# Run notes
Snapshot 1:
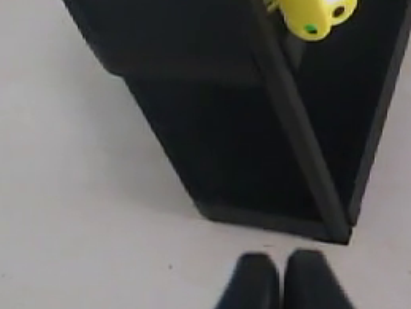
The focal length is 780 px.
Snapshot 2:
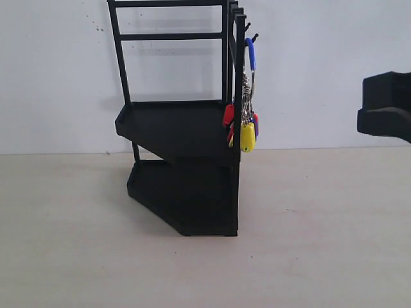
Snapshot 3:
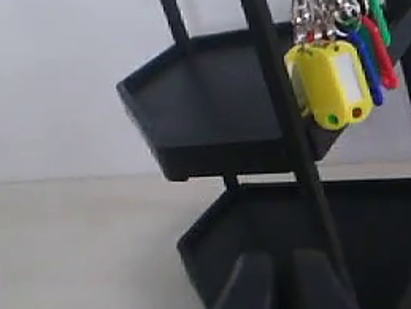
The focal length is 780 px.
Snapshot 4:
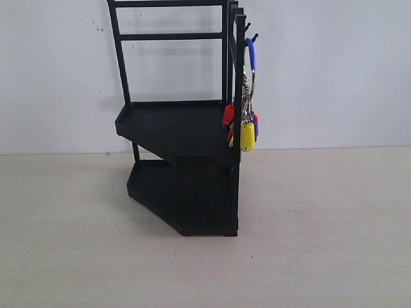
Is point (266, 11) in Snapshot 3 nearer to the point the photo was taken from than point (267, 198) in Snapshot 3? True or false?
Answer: true
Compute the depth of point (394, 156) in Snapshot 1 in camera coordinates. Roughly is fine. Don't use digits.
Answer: five hundred sixteen millimetres
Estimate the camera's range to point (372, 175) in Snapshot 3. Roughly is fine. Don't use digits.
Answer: seven hundred fifty-one millimetres
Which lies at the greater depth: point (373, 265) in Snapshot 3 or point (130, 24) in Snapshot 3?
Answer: point (130, 24) in Snapshot 3
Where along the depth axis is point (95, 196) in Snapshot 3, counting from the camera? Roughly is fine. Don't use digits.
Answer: nine hundred sixty millimetres
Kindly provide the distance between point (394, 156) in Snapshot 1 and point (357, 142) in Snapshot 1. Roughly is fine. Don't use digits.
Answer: twenty-nine millimetres
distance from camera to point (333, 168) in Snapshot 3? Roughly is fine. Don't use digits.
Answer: seven hundred ninety-five millimetres
